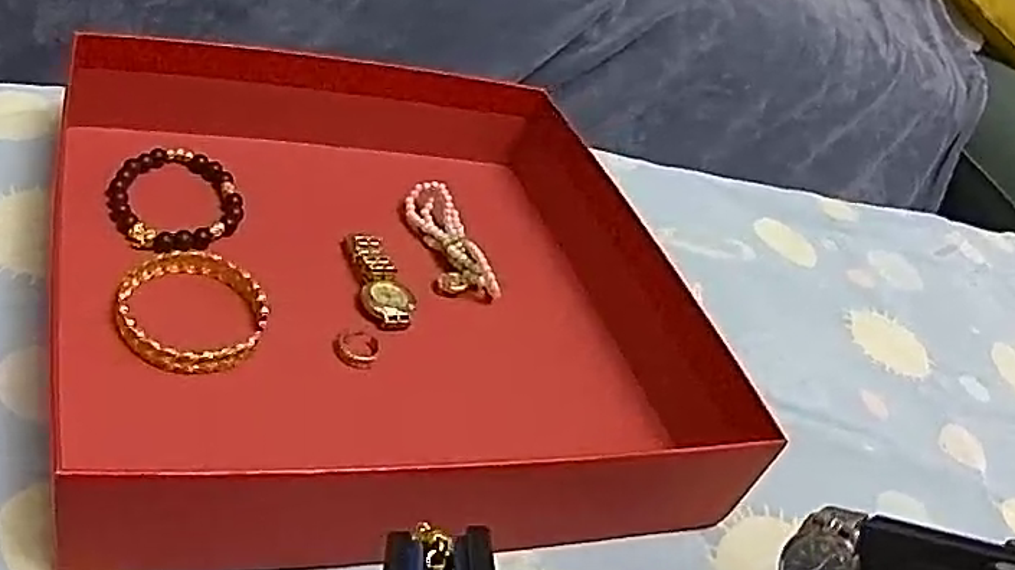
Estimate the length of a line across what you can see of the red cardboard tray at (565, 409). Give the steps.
Real size: about 24.9 cm
Edge pixels: (49, 305), (696, 305)
Size in the image = 696 - 49 = 647 px
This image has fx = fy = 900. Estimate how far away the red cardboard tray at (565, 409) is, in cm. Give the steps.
Depth = focal length * real size / size in the image = 900 * 24.9 / 647 = 34.6 cm
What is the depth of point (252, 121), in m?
0.408
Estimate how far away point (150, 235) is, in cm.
33.5
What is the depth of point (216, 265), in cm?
33.6
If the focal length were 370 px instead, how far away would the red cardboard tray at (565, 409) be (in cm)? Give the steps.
Depth = focal length * real size / size in the image = 370 * 24.9 / 647 = 14.2 cm
